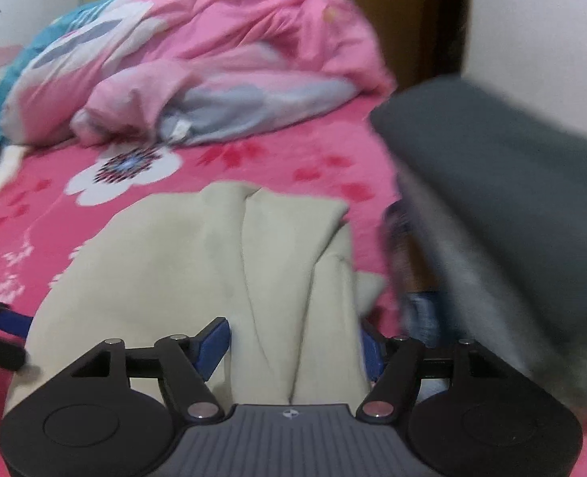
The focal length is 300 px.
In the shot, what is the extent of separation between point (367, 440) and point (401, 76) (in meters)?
2.533

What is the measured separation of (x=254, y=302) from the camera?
0.141 m

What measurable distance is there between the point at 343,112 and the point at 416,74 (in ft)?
6.461

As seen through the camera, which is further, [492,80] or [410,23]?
[410,23]

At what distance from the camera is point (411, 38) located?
1.838 m

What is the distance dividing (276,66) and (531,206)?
0.811 m

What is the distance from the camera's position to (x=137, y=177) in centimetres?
42.3

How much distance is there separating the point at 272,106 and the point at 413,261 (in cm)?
46.7

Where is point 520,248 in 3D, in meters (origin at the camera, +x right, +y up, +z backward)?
(0.070, -0.002, -0.073)

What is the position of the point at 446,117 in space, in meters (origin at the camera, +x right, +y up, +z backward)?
(0.090, 0.073, -0.150)

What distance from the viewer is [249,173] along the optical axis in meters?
0.416

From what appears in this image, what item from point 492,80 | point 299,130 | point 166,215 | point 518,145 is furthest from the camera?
point 492,80

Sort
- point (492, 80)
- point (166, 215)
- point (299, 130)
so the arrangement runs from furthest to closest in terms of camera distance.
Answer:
point (492, 80) > point (299, 130) > point (166, 215)

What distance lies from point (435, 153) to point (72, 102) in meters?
0.794

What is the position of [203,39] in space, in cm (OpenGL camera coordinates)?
(-21.8, 49.2, -59.5)

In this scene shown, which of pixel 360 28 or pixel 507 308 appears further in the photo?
pixel 360 28

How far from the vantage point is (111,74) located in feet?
1.779

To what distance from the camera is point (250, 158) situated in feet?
1.493

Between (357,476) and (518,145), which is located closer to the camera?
(357,476)

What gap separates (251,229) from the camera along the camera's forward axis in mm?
183

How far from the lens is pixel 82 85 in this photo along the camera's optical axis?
515 mm

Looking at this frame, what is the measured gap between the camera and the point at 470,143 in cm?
12.1

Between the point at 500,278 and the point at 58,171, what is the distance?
0.723 metres
